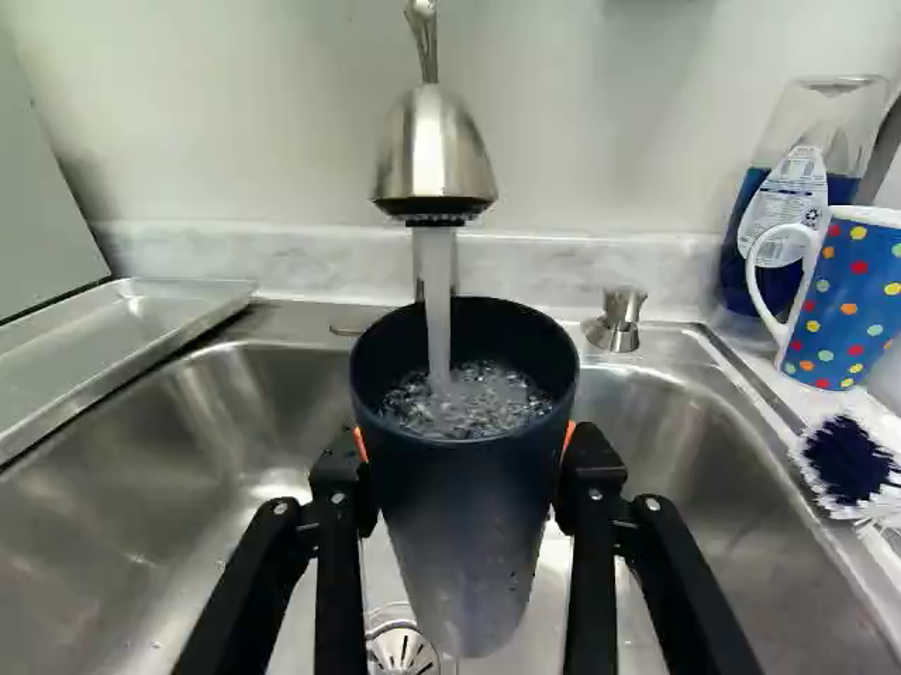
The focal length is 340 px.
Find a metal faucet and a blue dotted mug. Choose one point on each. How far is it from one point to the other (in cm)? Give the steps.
Metal faucet: at (611, 331), depth: about 35.6 cm
Blue dotted mug: at (839, 329), depth: about 26.3 cm
Offset in the image plane: about 14.7 cm
Depth offset = 35.6 - 26.3 = 9.3 cm
Total distance = sqrt(offset in the image plane^2 + depth offset^2) = sqrt(14.7^2 + 9.3^2) = 17.4 cm
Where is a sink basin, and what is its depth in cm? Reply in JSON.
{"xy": [127, 509], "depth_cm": 30.4}
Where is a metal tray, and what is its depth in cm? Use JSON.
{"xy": [79, 348], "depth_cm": 36.4}
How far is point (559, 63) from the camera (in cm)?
33.4
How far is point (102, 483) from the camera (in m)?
0.284
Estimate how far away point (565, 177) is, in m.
0.388
